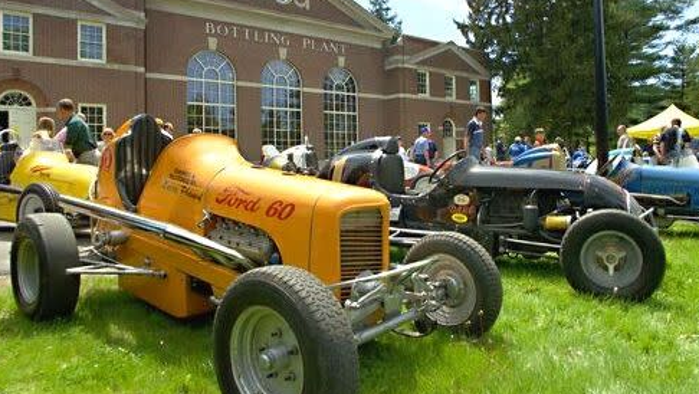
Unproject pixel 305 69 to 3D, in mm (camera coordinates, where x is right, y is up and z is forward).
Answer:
(-2287, 6644, 31981)

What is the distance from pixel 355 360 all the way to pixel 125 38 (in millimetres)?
25380

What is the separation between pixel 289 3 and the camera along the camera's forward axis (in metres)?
31.1

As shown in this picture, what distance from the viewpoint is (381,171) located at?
673 cm

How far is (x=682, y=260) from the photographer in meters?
6.65

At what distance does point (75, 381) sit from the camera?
333 centimetres

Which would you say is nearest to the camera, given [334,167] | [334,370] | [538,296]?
[334,370]

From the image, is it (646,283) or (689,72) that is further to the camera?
(689,72)

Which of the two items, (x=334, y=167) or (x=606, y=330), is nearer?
(x=606, y=330)

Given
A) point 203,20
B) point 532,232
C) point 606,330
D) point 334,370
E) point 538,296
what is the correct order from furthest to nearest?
point 203,20
point 532,232
point 538,296
point 606,330
point 334,370

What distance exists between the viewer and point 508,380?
10.7ft

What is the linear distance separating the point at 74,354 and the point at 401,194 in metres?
3.94

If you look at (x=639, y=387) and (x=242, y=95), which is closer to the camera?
(x=639, y=387)

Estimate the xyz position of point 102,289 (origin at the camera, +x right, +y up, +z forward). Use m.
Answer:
(-2.05, -0.77, 5.14)

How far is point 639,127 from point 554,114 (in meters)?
12.3

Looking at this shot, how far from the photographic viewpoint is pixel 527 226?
593 centimetres

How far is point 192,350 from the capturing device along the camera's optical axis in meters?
3.75

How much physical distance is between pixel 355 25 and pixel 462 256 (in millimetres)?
31598

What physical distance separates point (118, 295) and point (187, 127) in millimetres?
23838

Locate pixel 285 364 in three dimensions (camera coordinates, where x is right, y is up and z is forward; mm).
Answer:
(-281, -736, 2707)

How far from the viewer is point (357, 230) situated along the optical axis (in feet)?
11.1

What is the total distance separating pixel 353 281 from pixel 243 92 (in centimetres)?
2766

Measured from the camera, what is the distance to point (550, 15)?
1397 inches
